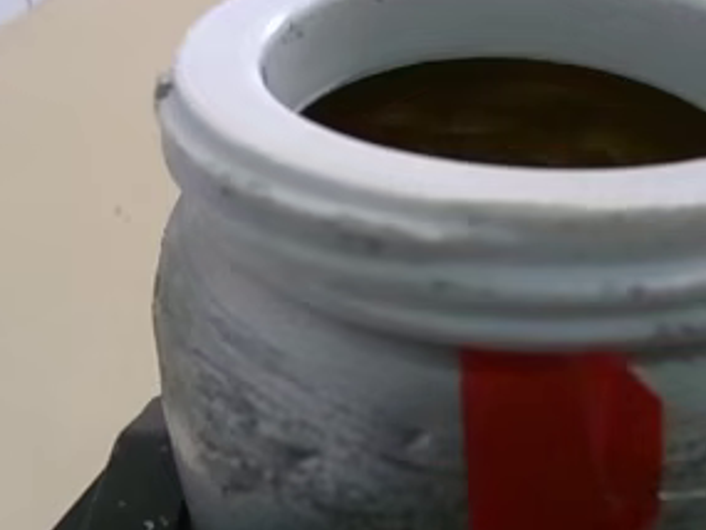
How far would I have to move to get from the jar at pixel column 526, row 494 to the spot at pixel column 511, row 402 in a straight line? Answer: 5 mm
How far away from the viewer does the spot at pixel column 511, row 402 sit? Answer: 51 mm
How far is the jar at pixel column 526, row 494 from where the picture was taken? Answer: 52 mm
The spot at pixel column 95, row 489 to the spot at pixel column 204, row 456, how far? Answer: 15 mm
